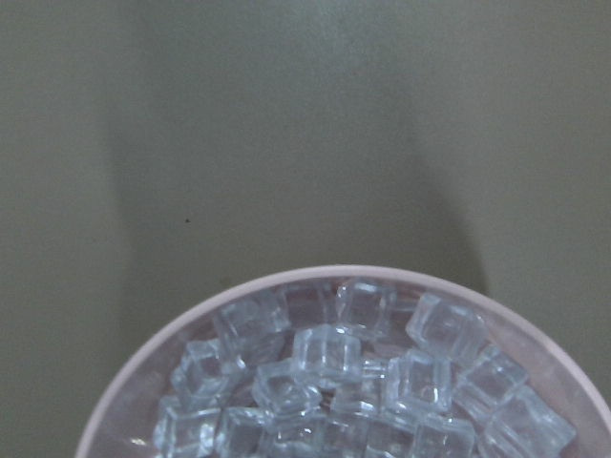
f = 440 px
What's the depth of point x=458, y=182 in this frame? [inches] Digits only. 9.3
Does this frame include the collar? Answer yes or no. no
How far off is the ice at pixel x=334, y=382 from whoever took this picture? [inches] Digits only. 7.6
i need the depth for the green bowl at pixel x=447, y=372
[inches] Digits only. not in the image
